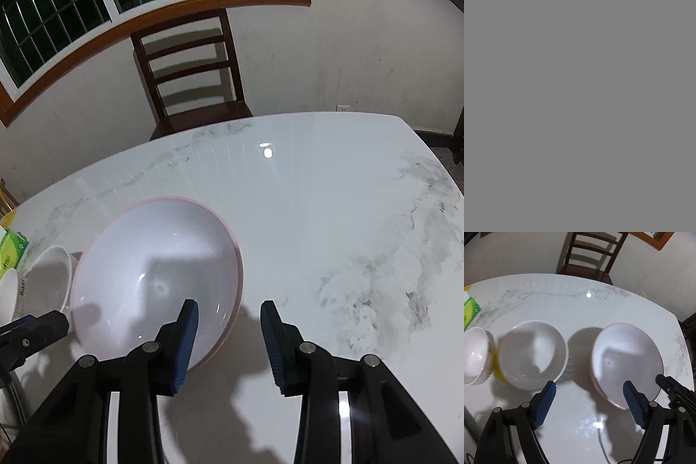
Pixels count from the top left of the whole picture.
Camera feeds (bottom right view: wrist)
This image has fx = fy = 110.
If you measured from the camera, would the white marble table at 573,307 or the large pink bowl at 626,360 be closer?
The large pink bowl
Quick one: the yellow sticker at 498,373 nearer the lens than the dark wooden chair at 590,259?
Yes
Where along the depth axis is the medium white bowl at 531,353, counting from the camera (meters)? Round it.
0.21 meters
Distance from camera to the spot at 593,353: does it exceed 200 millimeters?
No
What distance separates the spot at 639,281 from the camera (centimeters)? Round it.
84 centimeters
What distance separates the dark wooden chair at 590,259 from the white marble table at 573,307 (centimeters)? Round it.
75 centimeters
